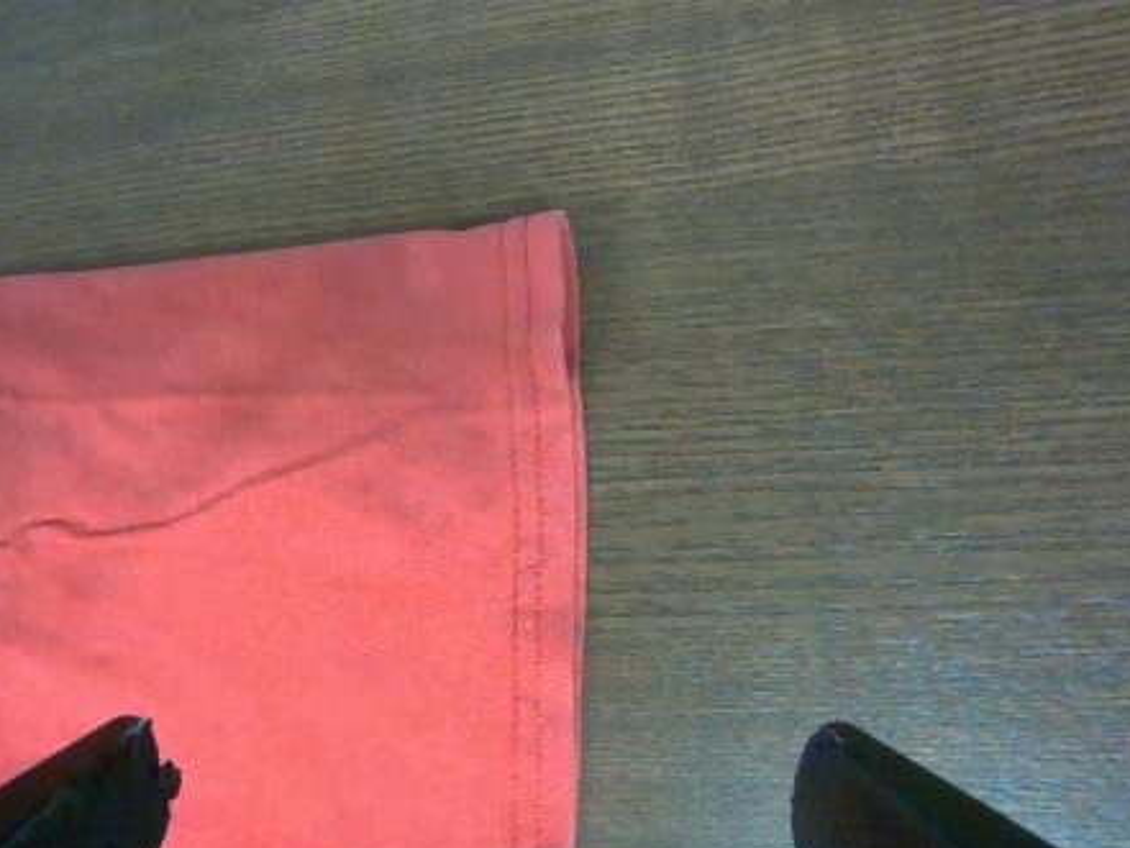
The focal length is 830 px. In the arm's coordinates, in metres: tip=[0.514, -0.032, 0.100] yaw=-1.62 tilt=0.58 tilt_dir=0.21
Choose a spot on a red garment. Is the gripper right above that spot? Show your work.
Red garment: at (175, 490)
Where the gripper would land: (553, 661)
Gap right in the picture: about -0.101 m
Gap up in the picture: about 0.042 m
Picture right, in the arm's axes = (cos(yaw), sin(yaw)) = (cos(-1.62), sin(-1.62)) = (-0.049, -0.999)
Picture up, in the arm's axes = (-sin(yaw), cos(yaw)) = (0.999, -0.049)
Move = gap right * picture right + gap up * picture up = -0.101 * (-0.049, -0.999) + 0.042 * (0.999, -0.049) = (0.047, 0.099) m
Target = tip + move = (0.514, -0.032) + (0.047, 0.099) = (0.561, 0.067) m
Length of the move = sqrt(0.047^2 + 0.099^2) = 0.110 m
Lined up (within 0.02 m)? 0.110 >= 0.02, so no
